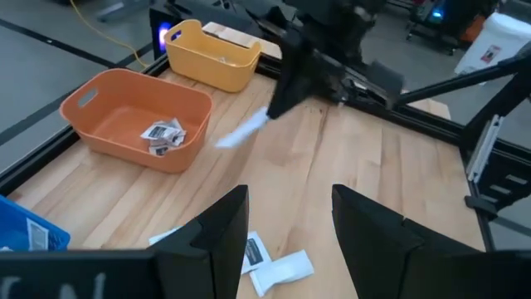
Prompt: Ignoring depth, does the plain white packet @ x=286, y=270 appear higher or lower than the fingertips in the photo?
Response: lower

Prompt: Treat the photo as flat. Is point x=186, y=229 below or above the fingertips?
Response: below

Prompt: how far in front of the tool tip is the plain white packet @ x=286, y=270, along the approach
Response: 196 millimetres

